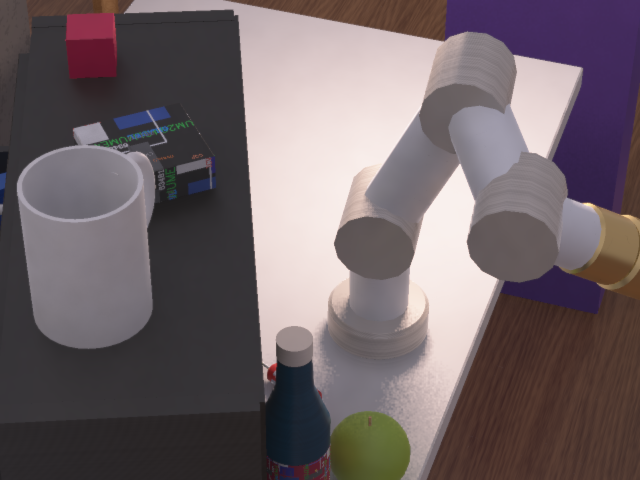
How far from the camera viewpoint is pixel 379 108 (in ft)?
6.71

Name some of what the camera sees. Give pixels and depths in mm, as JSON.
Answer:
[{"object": "mug", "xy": [88, 255], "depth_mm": 1073}, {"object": "block", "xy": [91, 45], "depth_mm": 1337}]

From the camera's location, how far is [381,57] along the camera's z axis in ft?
6.98

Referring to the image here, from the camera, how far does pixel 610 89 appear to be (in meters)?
2.51

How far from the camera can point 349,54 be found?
2131mm

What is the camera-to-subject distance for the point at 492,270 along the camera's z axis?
1471mm

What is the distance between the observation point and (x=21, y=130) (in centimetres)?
133.3

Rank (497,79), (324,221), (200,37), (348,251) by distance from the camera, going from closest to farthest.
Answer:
(200,37)
(497,79)
(348,251)
(324,221)

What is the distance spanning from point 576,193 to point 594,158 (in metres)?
0.07

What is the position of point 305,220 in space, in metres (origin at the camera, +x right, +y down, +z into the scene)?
(-0.016, -0.021, 1.884)

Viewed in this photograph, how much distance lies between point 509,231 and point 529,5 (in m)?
1.09

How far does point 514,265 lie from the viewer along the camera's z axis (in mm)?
1463

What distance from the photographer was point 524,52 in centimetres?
252.0

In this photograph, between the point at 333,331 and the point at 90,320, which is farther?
the point at 333,331

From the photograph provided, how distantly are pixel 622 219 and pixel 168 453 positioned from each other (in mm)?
578

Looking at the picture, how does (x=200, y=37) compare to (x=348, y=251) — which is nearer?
(x=200, y=37)

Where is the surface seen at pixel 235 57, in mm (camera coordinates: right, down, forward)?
(-66, -144, 1379)

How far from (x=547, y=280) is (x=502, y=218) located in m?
1.35
